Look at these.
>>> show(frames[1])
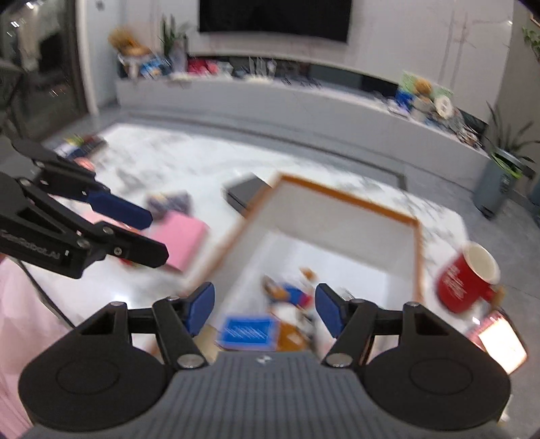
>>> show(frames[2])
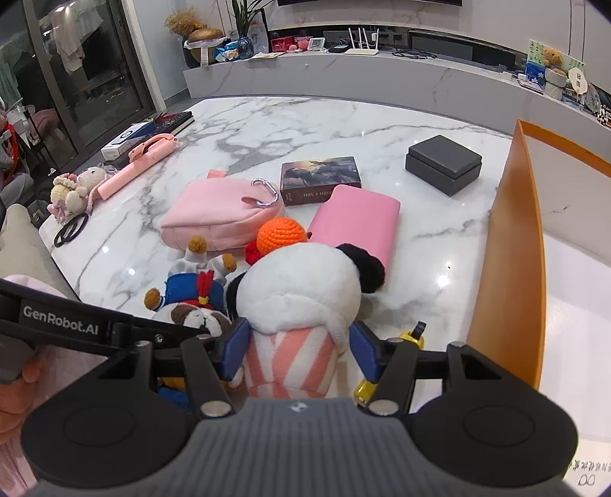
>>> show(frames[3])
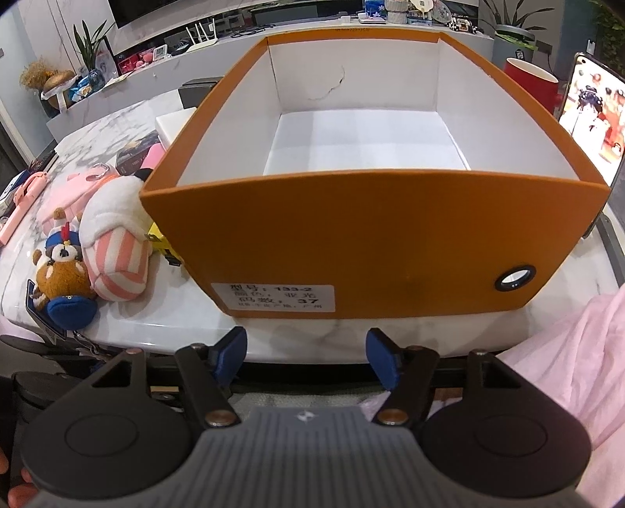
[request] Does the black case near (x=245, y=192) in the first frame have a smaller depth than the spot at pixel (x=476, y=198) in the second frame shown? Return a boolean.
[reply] False
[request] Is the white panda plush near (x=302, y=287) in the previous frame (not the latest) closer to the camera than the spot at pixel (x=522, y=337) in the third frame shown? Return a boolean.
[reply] True
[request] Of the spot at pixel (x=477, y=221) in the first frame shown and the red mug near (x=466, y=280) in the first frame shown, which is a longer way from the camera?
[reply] The spot at pixel (x=477, y=221) in the first frame shown.
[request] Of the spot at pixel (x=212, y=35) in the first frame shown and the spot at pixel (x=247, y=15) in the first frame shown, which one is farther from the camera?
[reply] The spot at pixel (x=212, y=35) in the first frame shown.
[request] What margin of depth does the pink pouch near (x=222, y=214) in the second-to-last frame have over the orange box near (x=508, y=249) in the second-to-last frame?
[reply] 0.3 ft.
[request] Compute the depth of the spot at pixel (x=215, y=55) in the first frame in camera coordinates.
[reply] 5.9 ft.
